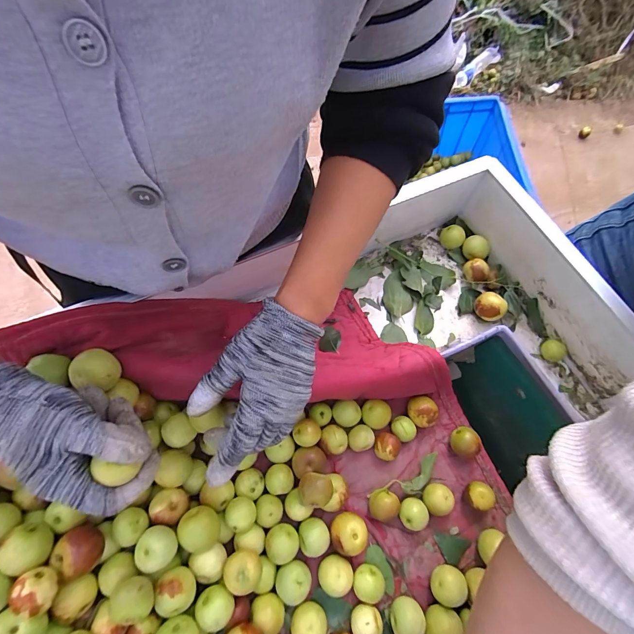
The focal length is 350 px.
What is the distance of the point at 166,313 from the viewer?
1.256 feet

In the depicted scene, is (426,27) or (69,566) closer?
(426,27)

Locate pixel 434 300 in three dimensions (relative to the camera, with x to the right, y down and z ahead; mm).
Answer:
(169, -24, 497)

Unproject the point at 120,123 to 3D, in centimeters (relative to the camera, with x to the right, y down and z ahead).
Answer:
(-8.8, -8.7, 15.5)

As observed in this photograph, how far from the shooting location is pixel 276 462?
0.378 meters

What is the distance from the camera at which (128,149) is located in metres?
0.161

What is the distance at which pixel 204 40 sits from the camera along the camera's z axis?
0.144m

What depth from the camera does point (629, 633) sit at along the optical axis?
0.168m

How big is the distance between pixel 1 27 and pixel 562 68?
86.88 inches

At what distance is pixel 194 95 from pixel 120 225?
0.083 meters

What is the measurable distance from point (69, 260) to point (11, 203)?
3.80 inches

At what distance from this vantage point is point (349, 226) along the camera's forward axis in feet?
0.909

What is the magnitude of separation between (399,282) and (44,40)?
435 millimetres

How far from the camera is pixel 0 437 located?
220 mm

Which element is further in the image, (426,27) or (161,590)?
(161,590)

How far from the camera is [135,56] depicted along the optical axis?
0.144 m

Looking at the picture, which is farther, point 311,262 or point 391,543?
point 391,543

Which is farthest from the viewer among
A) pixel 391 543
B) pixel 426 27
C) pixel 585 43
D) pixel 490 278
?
pixel 585 43

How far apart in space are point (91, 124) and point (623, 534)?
0.316 metres

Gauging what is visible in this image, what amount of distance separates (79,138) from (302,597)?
39.8 cm

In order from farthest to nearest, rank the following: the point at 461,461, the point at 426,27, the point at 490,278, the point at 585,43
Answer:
the point at 585,43 > the point at 490,278 > the point at 461,461 > the point at 426,27

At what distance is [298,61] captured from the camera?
6.79 inches

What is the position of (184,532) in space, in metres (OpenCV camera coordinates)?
(-0.119, 0.194, 0.318)
